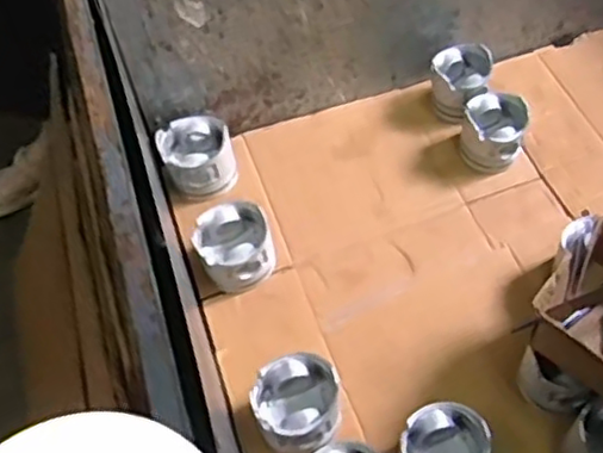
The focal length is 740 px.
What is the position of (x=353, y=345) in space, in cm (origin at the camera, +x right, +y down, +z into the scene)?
(6.6, 14.4, 92.0)

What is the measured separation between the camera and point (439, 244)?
3.238 ft

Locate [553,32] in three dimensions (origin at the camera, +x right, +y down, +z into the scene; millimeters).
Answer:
(415, -320, 1158)

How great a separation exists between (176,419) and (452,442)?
397 millimetres

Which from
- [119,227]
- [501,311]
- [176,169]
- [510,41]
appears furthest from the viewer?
[510,41]

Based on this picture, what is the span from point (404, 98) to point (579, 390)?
53.2cm

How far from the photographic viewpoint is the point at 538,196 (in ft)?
3.34

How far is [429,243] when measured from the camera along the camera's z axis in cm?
99.1

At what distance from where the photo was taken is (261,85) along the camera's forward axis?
106.9cm

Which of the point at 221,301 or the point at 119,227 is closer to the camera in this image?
the point at 119,227

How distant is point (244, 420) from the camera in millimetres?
868

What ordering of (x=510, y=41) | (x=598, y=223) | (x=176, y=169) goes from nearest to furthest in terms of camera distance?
1. (x=598, y=223)
2. (x=176, y=169)
3. (x=510, y=41)

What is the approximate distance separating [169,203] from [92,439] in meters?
0.84

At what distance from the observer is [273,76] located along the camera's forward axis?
106.1 centimetres

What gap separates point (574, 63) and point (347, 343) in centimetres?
60.9

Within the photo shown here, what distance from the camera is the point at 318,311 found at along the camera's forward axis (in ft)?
3.13

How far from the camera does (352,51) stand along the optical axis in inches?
41.71

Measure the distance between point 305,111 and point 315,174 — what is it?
0.12 m

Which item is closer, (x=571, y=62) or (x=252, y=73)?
(x=252, y=73)

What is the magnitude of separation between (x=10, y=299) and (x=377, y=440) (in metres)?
0.75

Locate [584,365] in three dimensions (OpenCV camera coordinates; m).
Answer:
(0.285, 0.141, 0.724)

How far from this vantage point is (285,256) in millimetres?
1014

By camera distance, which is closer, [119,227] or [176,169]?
[119,227]
